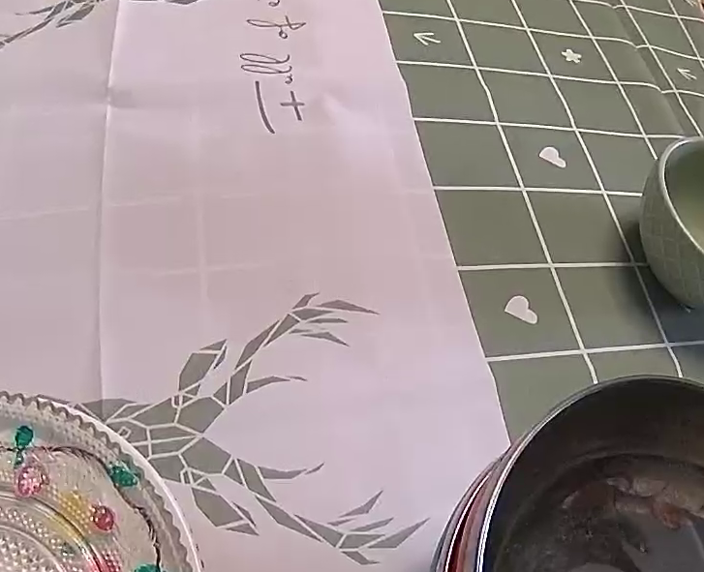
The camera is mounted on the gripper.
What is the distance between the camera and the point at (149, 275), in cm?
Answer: 29.5 cm from the camera.
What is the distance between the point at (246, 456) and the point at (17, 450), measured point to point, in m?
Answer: Approximately 0.085 m.
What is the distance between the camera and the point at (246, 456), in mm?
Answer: Around 259 mm.
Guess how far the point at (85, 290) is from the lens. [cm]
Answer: 28.6 cm.
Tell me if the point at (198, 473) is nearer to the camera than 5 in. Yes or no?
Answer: No.
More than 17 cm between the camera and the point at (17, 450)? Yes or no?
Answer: Yes.
